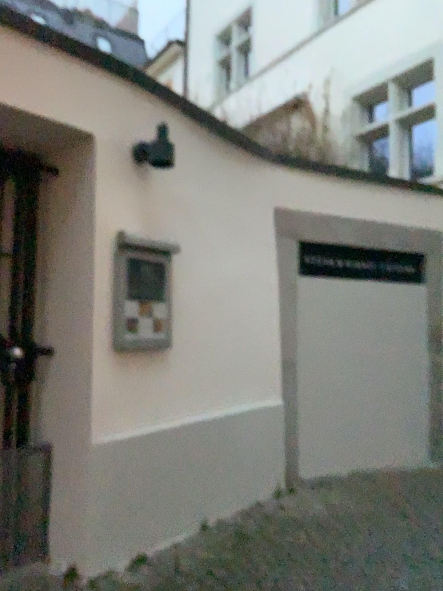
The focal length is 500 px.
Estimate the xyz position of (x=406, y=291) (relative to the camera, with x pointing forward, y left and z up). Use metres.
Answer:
(4.48, -1.66, -0.02)

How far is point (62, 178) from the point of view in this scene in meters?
2.66

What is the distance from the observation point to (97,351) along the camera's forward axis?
2.38m

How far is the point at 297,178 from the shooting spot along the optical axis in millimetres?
3963

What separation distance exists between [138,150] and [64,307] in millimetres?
890

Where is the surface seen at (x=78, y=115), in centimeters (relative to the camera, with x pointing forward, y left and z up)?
(238, 68, 83)

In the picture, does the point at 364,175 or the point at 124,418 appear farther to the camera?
the point at 364,175

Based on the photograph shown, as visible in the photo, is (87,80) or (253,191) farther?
(253,191)

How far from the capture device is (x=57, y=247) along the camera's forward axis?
104 inches

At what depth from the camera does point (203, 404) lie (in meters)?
2.99

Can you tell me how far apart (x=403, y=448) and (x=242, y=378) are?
1.93 metres

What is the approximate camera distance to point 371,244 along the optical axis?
4332 millimetres

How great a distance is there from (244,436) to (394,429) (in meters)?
1.72

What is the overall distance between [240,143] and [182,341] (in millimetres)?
1567

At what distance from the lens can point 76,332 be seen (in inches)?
96.8

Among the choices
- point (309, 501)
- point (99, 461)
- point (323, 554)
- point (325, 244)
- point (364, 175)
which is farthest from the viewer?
point (364, 175)

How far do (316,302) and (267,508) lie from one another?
1588mm

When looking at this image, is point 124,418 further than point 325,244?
No

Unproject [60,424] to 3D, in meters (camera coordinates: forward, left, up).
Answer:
(2.53, 0.81, -0.69)

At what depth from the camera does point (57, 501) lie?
248 centimetres

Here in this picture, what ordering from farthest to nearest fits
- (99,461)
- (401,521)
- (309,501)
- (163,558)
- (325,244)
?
(325,244) → (309,501) → (401,521) → (163,558) → (99,461)

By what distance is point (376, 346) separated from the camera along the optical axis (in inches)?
168

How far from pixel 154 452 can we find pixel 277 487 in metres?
1.31
